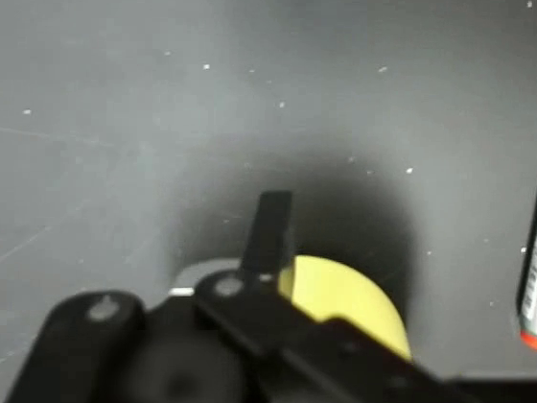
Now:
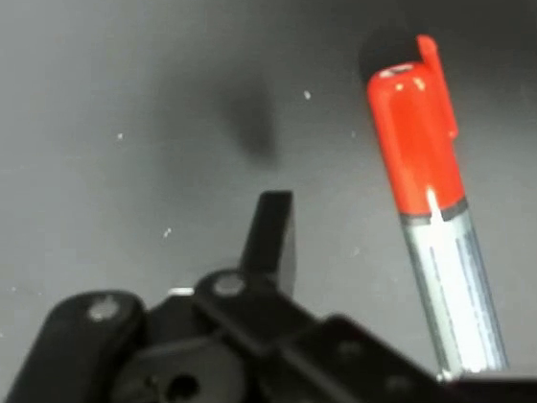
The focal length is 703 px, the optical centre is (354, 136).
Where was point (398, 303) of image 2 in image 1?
[520, 183]
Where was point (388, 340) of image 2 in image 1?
[500, 208]
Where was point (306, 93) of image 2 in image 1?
[529, 2]
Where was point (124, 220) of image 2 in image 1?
[357, 47]
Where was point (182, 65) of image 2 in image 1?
out of view
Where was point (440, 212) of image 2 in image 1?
out of view
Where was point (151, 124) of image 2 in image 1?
out of view
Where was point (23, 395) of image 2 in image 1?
on the gripper
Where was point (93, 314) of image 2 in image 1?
on the gripper
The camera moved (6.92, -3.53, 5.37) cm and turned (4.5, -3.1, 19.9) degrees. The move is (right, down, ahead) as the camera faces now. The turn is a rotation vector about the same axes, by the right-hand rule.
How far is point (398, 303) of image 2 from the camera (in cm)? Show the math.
Same point in image 1: (520, 183)
Lens distortion: small
With the camera's turn undone = (520, 183) rotated by (-4.5, 3.1, -19.9) degrees = (577, 171)
Shift in x = 577 − 398 = 179 px
Pixels from centre = 577 − 354 = 223 px
Depth = (focal length × move right − pixels from centre × move ahead) / shift = (703 × 6.92 − 223 × 5.37) / 179 = (4864.76 − 1197.51) / 179 = 3667.25 / 179 = 20.5 cm
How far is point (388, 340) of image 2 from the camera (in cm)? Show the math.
Same point in image 1: (500, 208)
Lens distortion: small
With the camera's turn undone = (500, 208) rotated by (-4.5, 3.1, -19.9) degrees = (567, 202)
Shift in x = 567 − 388 = 179 px
Pixels from centre = 567 − 354 = 213 px
Depth = (focal length × move right − pixels from centre × move ahead) / shift = (703 × 6.92 − 213 × 5.37) / 179 = (4864.76 − 1143.81) / 179 = 3720.95 / 179 = 20.8 cm
